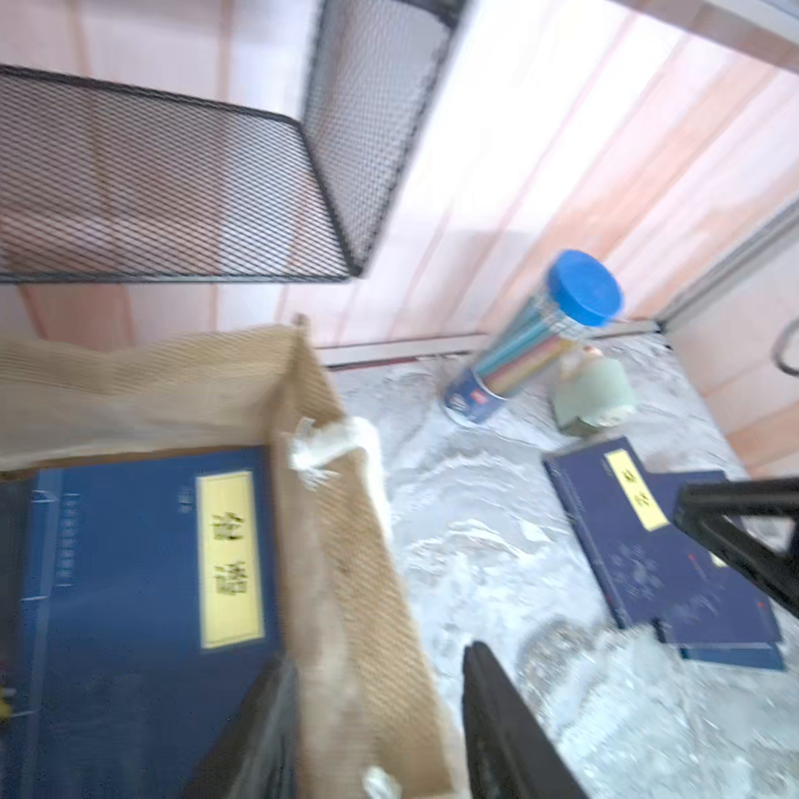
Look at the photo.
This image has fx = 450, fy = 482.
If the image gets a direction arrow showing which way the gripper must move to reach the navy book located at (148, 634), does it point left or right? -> left
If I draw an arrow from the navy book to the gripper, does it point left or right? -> right
